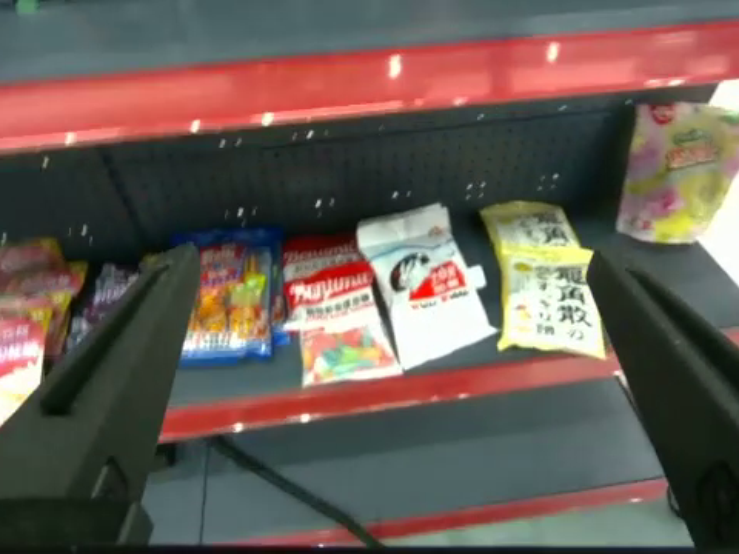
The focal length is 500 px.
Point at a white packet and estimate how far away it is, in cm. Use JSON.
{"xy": [407, 243], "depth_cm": 72.0}
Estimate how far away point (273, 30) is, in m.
0.355
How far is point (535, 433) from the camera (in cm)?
100.1
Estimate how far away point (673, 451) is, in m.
0.096
